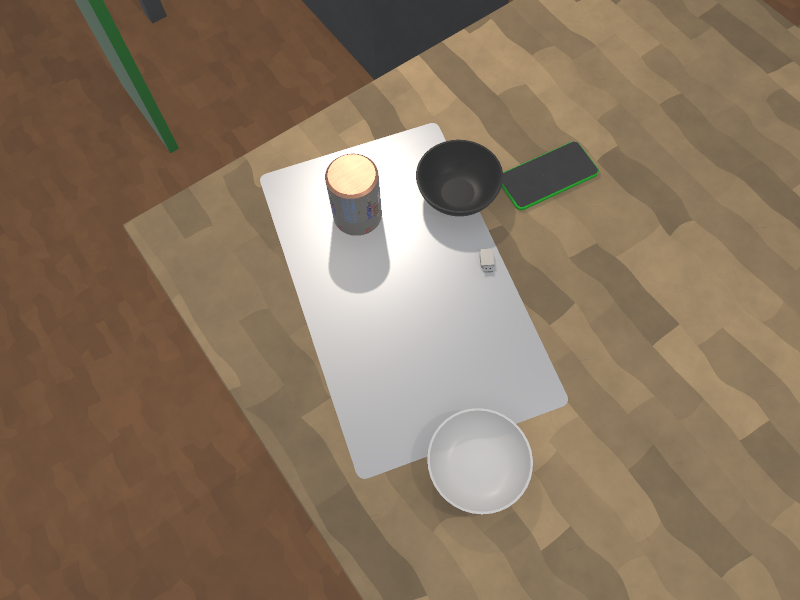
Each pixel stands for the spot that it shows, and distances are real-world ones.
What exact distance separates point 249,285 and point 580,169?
53.2 cm

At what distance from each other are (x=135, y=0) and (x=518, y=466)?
2319mm

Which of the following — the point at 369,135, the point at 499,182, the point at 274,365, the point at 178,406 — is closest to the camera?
the point at 274,365

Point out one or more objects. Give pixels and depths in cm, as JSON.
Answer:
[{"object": "bowl", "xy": [480, 461], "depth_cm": 89.4}, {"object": "can", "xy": [354, 194], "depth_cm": 93.9}]

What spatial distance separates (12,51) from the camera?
94.05 inches

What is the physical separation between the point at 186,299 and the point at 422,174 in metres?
0.393

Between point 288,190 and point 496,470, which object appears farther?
point 288,190

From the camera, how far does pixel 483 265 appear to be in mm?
1004

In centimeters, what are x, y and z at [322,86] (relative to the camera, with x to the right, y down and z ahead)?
(-25.7, -70.7, 229.6)

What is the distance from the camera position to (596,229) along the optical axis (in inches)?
40.71

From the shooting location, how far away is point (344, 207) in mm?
965

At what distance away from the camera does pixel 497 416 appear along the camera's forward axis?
895 millimetres

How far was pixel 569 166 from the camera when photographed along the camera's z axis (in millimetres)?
1071

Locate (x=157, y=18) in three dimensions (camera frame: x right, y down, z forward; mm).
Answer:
(-846, -982, 2419)

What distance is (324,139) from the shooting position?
1112mm

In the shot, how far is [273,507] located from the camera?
174.7 cm

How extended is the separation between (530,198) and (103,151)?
165.8 centimetres

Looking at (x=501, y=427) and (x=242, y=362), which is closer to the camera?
(x=501, y=427)
